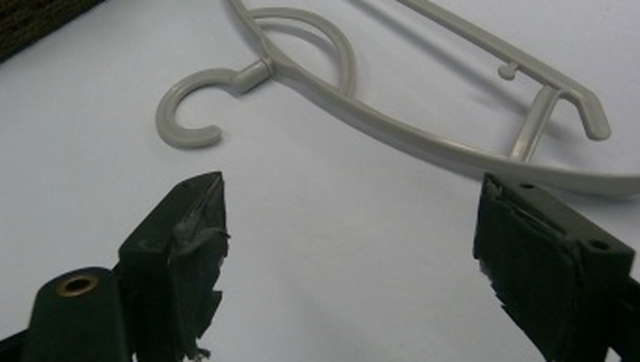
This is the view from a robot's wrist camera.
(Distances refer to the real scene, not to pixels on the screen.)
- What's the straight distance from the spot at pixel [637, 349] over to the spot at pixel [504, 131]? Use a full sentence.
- The distance of the spot at pixel [637, 349] from the spot at pixel [504, 131] is about 7.1 inches.
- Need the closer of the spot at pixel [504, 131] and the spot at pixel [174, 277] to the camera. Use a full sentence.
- Looking at the spot at pixel [504, 131] and the spot at pixel [174, 277], what sits nearer the lens is the spot at pixel [174, 277].
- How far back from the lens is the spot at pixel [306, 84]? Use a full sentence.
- The range from the camera to the spot at pixel [306, 84] is 10.3 inches.
